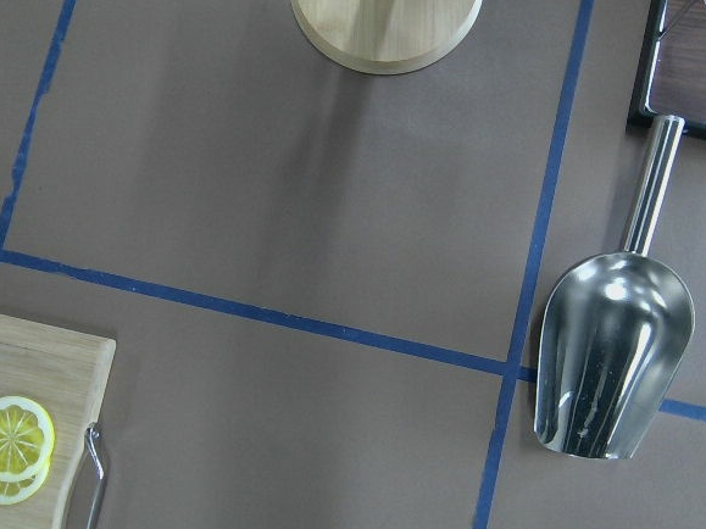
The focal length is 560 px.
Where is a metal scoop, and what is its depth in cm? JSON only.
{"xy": [620, 311], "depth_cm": 37.5}
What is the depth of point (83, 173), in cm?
43.6
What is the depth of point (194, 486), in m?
0.410
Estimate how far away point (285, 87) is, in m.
0.438
